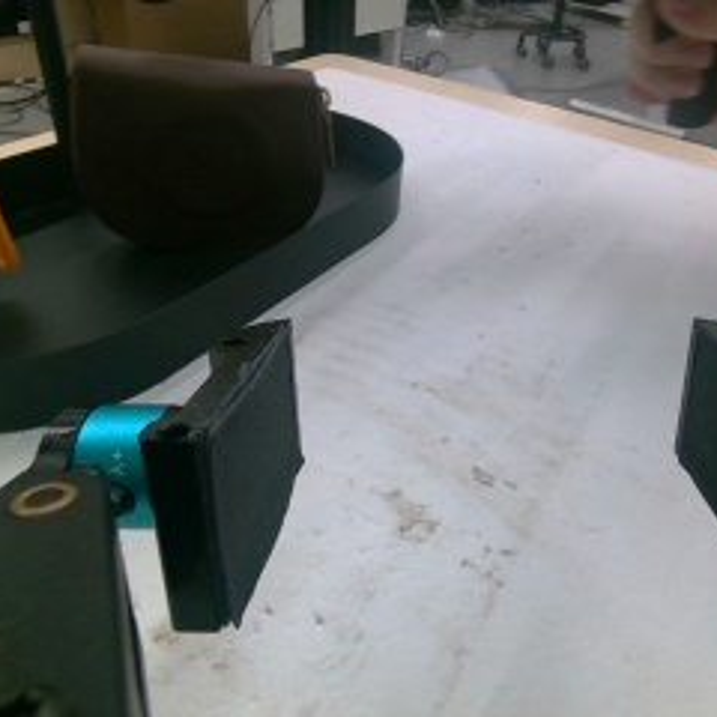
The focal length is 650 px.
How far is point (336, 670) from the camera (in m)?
0.166
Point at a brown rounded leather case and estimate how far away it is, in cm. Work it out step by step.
Location: (198, 126)
Edge pixels: (74, 140), (323, 168)
Size in pixels = sqrt((323 - 74)^2 + (168 - 140)^2) = 251 px
Physical size ≈ 10.7 cm
Depth = focal length * physical size / size in pixels = 650 * 10.7 / 251 = 27.7 cm
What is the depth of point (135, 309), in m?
0.279
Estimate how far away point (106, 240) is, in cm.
32.2
